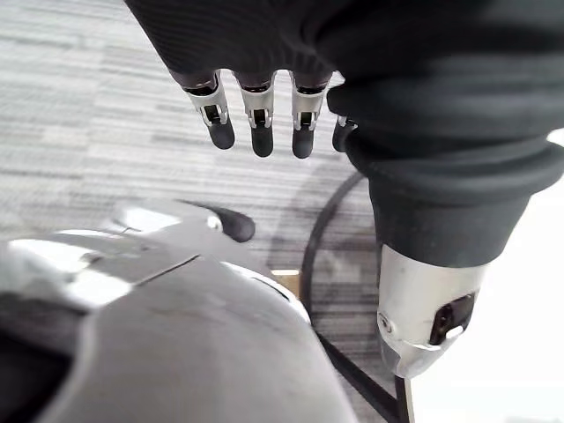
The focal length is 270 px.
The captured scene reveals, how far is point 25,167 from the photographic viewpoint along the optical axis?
545mm

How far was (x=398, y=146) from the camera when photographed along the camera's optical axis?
61mm

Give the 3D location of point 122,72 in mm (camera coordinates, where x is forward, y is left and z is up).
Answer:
(593, 372, 326)

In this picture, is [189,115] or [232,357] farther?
[189,115]

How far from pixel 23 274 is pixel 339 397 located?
14.1cm

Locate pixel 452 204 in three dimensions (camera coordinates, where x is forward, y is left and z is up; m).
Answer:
(0.063, -0.038, 0.003)

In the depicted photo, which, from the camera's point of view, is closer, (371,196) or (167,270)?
(371,196)

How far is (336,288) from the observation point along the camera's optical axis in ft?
2.022

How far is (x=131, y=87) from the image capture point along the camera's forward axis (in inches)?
23.34

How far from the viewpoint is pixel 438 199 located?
6.2 centimetres

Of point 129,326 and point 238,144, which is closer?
point 129,326

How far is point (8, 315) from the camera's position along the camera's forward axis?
86 mm

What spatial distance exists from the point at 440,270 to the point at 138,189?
0.622 meters

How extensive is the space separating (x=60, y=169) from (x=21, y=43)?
302 mm

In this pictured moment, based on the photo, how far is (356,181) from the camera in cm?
65.7

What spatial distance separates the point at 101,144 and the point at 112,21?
0.948ft

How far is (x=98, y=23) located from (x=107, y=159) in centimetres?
31.7

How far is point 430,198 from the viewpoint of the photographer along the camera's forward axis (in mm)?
63

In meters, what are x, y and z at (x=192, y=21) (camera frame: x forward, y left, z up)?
(0.072, 0.026, 0.053)

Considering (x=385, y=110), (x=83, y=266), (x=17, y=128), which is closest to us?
(x=385, y=110)

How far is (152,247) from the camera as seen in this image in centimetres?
15.3

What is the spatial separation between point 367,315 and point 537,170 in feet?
2.048

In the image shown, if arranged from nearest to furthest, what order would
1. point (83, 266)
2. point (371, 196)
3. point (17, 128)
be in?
point (371, 196) < point (83, 266) < point (17, 128)
